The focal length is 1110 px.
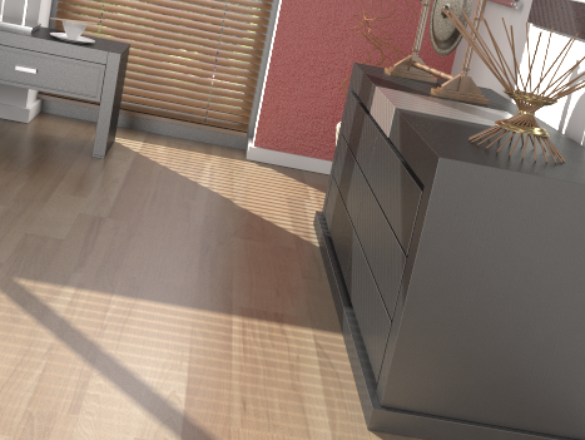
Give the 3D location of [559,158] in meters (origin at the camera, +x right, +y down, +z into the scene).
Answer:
(0.60, -0.14, 2.52)

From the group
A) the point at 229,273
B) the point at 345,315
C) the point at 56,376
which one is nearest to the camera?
the point at 56,376

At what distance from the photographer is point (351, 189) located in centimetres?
340

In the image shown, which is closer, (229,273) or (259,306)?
(259,306)

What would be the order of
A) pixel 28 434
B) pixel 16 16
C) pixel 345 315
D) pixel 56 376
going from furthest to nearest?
pixel 16 16
pixel 345 315
pixel 56 376
pixel 28 434

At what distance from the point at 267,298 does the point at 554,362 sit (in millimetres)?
966

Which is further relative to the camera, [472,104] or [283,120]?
[283,120]

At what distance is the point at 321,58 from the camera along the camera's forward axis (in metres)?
4.90

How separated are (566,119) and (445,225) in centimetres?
112

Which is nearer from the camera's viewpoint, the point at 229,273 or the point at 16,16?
the point at 229,273

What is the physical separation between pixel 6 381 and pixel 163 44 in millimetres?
2978

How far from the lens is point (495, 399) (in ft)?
7.88

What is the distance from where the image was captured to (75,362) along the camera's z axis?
2417 mm

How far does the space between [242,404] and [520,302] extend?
630 mm

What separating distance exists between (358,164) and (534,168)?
1065 mm

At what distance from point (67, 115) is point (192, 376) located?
288 centimetres

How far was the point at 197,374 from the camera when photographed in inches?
98.1

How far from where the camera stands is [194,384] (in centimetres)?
244

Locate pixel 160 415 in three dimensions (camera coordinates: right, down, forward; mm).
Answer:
(-267, 396, 2247)

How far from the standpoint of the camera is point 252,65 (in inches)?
200

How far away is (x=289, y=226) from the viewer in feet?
13.0

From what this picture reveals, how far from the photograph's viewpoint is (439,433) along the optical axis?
94.2 inches

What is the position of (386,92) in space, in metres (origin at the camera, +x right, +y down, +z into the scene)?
(0.27, -0.37, 3.18)
